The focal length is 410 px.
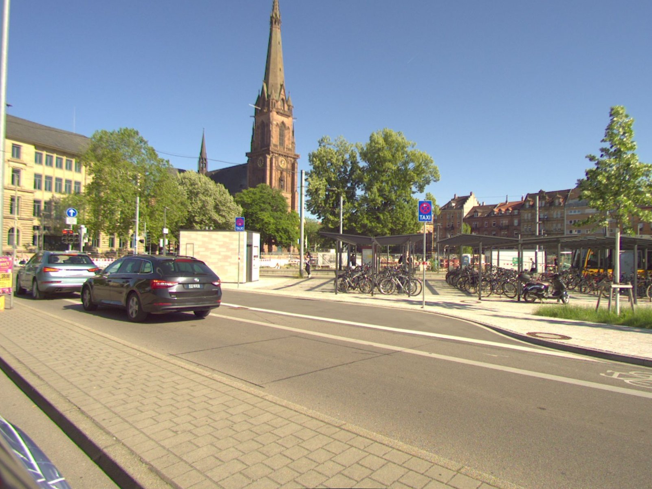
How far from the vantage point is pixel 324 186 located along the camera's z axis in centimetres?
6013

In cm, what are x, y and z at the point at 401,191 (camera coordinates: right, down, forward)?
(1087, -739, 5824)

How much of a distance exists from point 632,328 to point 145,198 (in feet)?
220

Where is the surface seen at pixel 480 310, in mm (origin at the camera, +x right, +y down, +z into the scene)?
(4856, 2011, 12558)

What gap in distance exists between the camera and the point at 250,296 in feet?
52.6

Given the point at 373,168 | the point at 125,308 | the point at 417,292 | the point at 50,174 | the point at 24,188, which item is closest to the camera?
the point at 125,308

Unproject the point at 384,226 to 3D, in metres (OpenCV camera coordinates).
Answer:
(8.24, -2.46, 57.18)

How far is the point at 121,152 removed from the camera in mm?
63135

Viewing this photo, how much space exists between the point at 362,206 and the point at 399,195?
9.02 meters

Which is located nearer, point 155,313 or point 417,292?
point 155,313

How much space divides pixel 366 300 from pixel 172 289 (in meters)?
7.47

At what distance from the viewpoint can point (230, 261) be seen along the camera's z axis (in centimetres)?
2239

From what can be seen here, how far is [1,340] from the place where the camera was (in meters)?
6.64

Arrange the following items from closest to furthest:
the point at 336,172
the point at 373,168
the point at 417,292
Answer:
1. the point at 417,292
2. the point at 373,168
3. the point at 336,172

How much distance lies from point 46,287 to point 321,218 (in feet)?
176

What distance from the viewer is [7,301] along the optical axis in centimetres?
1218

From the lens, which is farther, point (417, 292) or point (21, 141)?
point (21, 141)

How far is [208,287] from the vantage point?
9.36 meters

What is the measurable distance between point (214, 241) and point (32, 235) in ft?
211

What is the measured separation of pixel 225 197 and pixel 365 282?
64290mm

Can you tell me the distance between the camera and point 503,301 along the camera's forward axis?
51.2 feet

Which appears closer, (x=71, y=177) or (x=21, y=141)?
(x=21, y=141)

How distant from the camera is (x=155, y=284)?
874 cm
